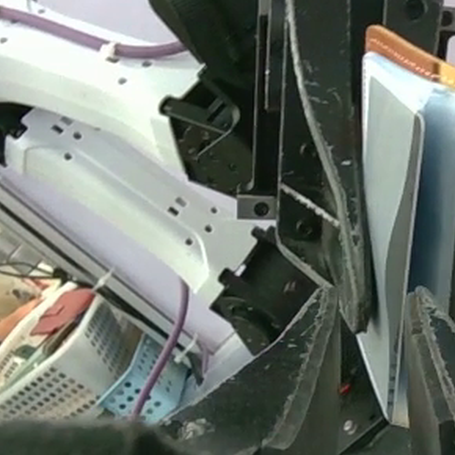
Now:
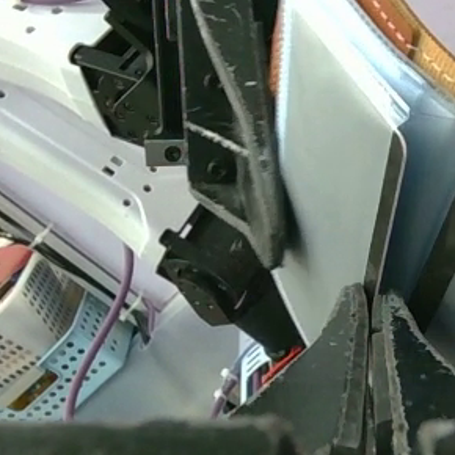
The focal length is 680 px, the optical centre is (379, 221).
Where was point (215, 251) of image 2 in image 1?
[269, 291]
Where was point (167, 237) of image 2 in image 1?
[225, 276]
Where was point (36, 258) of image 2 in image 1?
[99, 300]
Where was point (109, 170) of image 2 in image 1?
[173, 210]
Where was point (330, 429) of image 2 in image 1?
on the gripper
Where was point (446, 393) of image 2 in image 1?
on the gripper
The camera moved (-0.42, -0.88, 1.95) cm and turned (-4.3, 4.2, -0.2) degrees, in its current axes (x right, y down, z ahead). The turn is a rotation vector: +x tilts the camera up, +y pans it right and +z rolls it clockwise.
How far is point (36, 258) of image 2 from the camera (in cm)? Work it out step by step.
Match in image 1: (99, 300)
Lens distortion: small
Without the rotation = (99, 300) rotated by (4.3, -4.2, 0.2) degrees = (40, 249)
Parallax in y = 249 − 258 = -9 px, too small to triangulate
Depth ≈ 82.5 cm
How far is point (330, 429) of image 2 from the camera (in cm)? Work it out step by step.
Match in image 1: it moves with the camera, so can't triangulate
Depth ≈ 7.4 cm
